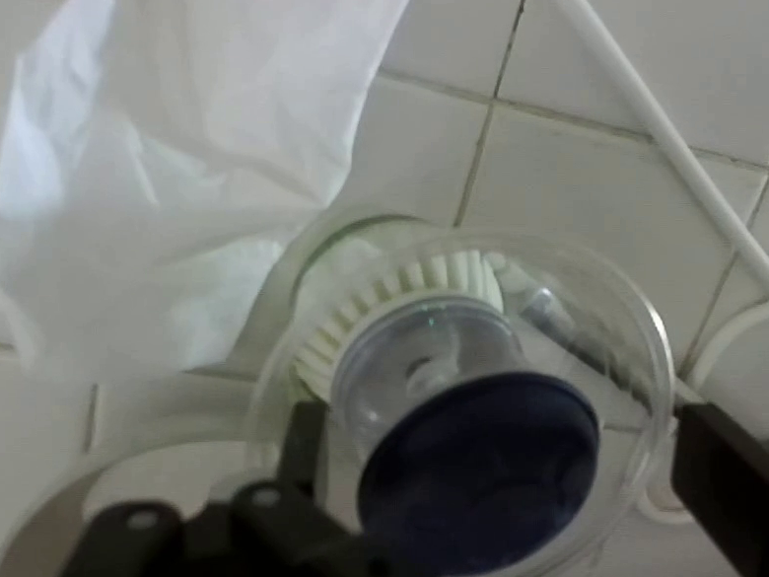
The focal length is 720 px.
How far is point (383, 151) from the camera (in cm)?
23.7
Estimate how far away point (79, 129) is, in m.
0.190
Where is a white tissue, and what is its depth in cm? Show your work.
Position in the image: (173, 159)
Edge pixels: (8, 109), (314, 215)
Size in pixels = sqrt((314 - 8)^2 + (215 - 109)^2) = 324 px
Actual size ≈ 8.6 cm
Distance = focal length * actual size / size in pixels = 720 * 8.6 / 324 = 19.1 cm
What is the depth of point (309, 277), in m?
0.245
